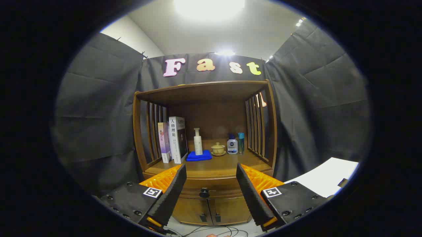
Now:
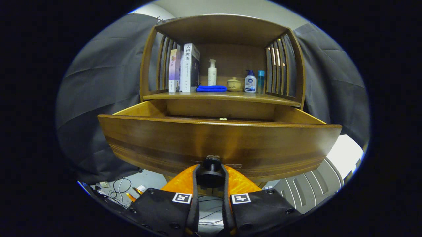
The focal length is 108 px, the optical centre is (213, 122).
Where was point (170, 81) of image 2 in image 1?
[163, 154]
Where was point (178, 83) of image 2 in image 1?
[170, 154]
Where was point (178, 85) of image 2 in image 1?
[170, 155]
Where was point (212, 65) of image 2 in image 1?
[197, 134]
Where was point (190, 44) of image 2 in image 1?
[174, 118]
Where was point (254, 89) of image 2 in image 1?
[235, 150]
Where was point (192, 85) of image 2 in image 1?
[182, 155]
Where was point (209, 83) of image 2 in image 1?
[196, 151]
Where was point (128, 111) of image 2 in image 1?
hidden
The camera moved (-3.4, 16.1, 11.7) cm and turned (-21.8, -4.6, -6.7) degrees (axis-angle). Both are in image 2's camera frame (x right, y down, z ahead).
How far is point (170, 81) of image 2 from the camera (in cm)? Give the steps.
In image 1: (163, 154)
Lens distortion: too large to triangulate
Estimated depth ≈ 40.5 cm
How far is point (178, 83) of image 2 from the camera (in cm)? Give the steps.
In image 1: (170, 154)
Lens distortion: too large to triangulate
Estimated depth ≈ 43.9 cm
